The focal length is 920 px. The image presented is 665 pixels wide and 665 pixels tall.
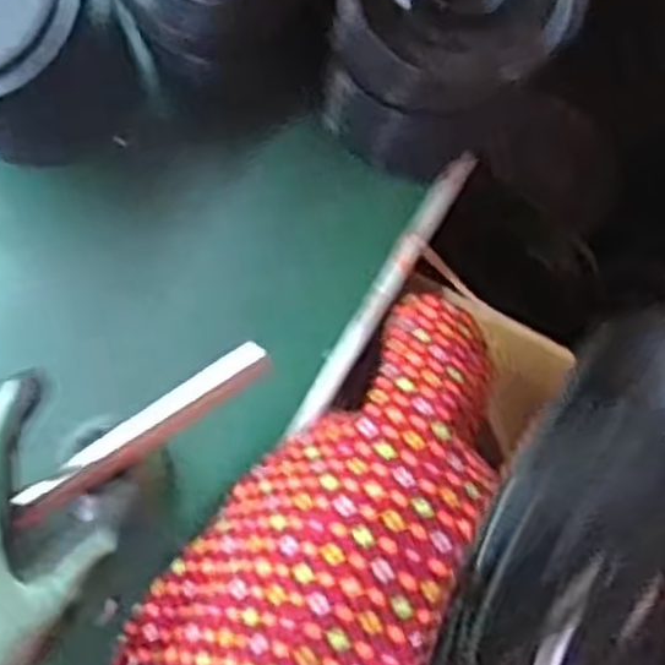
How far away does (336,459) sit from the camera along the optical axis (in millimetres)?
451

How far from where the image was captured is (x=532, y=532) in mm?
334

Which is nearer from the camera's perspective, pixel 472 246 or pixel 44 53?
pixel 44 53

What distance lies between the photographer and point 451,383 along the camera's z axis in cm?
48.4

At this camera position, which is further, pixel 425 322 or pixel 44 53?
pixel 425 322

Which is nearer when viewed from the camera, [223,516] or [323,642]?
[323,642]

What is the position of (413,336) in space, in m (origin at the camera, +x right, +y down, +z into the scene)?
(0.044, 0.001, 0.511)

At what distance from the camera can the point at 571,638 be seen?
33.6cm

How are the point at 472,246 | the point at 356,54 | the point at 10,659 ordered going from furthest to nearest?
the point at 472,246 → the point at 356,54 → the point at 10,659

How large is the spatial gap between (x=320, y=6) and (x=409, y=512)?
0.934 feet

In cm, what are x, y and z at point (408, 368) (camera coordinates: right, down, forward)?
(3.9, 1.8, 48.5)

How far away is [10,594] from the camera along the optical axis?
1.273 ft

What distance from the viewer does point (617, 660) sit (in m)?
0.33

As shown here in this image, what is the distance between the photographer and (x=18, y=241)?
563 mm

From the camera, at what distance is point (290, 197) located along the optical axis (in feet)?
1.96

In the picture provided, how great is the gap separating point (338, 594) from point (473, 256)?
484 mm

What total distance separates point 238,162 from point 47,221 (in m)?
0.13

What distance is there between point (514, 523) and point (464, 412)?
5.70 inches

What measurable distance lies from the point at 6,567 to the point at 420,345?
0.23 metres

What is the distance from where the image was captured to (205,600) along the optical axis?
447 mm

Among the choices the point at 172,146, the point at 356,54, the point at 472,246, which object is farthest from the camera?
the point at 472,246

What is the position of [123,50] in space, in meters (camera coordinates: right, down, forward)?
(-0.136, -0.183, 0.579)

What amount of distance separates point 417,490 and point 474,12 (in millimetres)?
247
